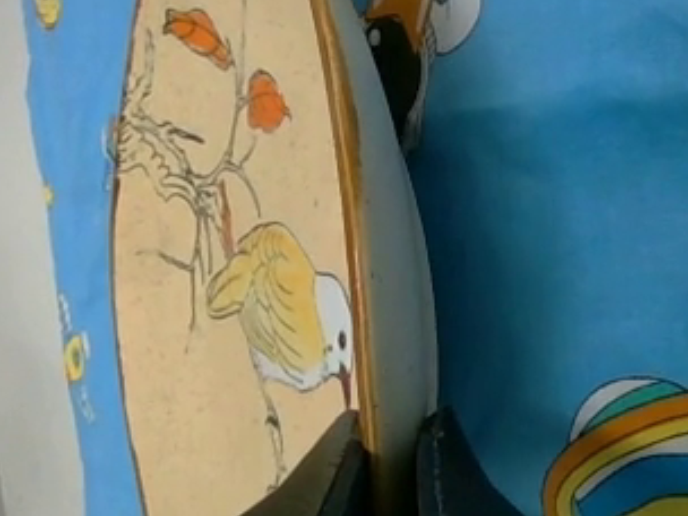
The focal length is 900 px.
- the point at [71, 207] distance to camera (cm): 44
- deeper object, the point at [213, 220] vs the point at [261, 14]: point at [213, 220]
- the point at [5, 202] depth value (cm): 56
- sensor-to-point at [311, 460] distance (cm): 12
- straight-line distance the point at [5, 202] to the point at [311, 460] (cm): 49
